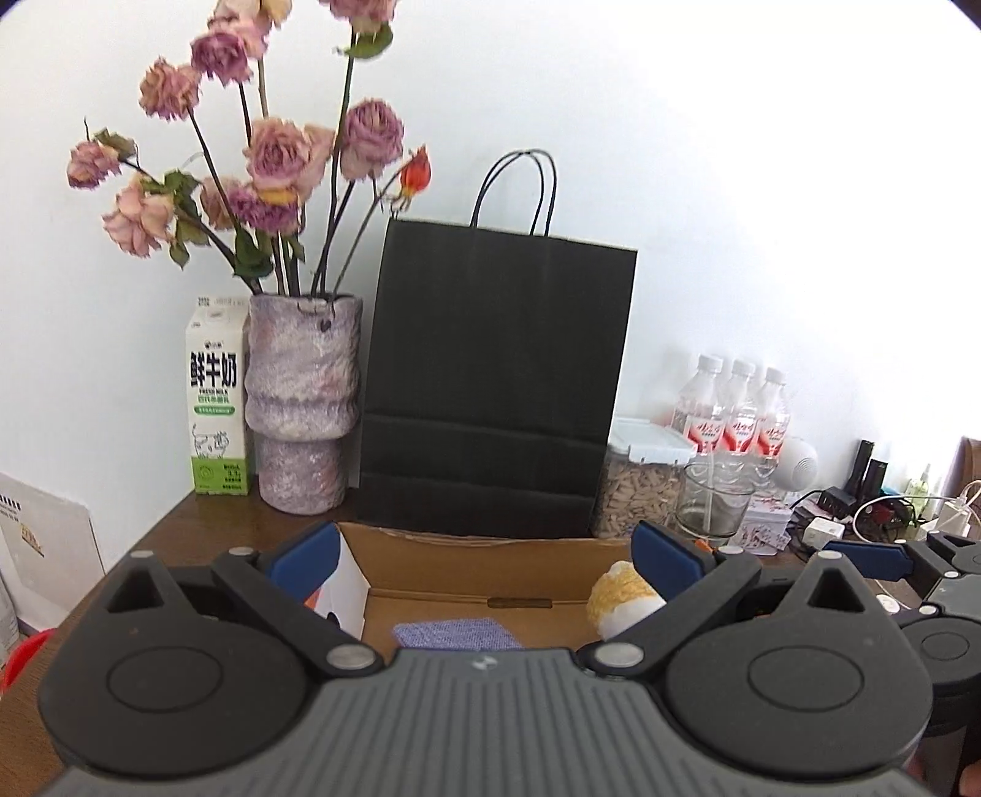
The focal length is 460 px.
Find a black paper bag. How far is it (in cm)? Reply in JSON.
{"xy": [498, 333], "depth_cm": 44.6}
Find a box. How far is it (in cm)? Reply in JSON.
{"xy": [376, 579], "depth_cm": 36.9}
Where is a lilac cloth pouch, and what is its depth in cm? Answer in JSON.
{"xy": [444, 634], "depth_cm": 30.0}
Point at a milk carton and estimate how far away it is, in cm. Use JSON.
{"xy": [219, 325], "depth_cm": 44.2}
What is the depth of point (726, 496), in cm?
46.8
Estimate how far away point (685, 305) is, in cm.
55.6
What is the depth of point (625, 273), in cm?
42.1
